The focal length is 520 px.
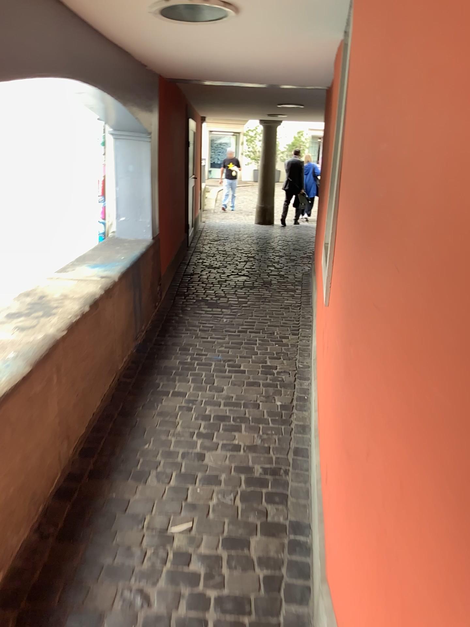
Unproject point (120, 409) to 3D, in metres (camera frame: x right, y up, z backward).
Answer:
(-0.62, -0.56, -2.84)

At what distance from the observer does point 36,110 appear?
174 inches

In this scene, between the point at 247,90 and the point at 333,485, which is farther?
the point at 247,90

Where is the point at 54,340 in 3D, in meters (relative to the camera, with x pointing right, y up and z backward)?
(-0.74, -0.14, -2.14)

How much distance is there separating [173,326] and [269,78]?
7.18ft

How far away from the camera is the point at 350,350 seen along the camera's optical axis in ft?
4.23

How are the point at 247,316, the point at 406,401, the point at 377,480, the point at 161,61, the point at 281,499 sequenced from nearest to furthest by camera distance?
the point at 406,401, the point at 377,480, the point at 281,499, the point at 161,61, the point at 247,316

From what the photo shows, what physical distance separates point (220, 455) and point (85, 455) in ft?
2.01

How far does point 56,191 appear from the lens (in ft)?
15.1

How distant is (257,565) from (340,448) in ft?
2.06

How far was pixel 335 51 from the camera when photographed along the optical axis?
10.3ft

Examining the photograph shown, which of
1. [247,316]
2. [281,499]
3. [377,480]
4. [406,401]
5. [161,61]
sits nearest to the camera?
[406,401]

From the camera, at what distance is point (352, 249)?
4.41 feet

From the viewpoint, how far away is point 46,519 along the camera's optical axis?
1.97 meters

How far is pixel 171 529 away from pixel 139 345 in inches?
78.4

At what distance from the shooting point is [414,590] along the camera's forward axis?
802mm

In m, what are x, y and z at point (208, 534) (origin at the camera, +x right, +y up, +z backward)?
(-0.10, -0.83, -1.91)

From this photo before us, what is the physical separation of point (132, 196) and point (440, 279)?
3.91 metres

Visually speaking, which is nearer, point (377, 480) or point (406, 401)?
point (406, 401)

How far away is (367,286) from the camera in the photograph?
44.4 inches

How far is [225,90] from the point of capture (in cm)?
483

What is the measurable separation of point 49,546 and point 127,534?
0.27m

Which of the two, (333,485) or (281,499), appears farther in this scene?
(281,499)
